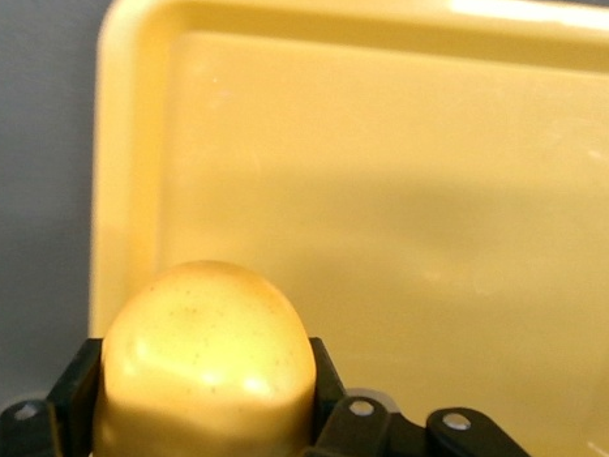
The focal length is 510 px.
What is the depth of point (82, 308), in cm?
26.0
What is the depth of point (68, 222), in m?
0.25
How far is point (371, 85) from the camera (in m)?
0.23
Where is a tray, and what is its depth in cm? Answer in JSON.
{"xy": [423, 157], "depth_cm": 24.1}
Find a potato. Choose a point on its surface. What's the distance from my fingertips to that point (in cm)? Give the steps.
Where the fingertips would meet: at (205, 383), depth ≈ 16.4 cm
Potato: at (202, 414), depth ≈ 11.3 cm
Ahead = object depth - fingertip depth = 11.3 - 16.4 = -5.1 cm
Right of the fingertips ≈ 0.3 cm
Down from the fingertips ≈ -1.3 cm
Distance = √(ahead² + right² + down²) = √((-5.1)² + 0.3² + (-1.3)²) = 5.3 cm
